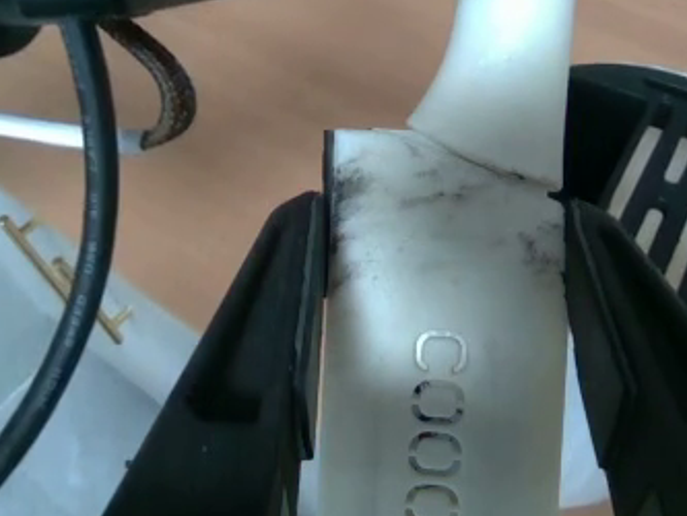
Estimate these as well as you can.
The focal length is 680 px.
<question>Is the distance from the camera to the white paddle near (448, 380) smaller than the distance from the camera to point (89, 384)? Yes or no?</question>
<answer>yes</answer>
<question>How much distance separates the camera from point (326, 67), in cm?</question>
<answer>66.2 centimetres</answer>
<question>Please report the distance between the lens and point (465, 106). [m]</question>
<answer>0.121 metres</answer>
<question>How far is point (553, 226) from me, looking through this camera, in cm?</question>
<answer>11.9 centimetres</answer>
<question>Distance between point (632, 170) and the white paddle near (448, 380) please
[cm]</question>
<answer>20.8 centimetres</answer>
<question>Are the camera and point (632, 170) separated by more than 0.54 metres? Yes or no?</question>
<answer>no</answer>
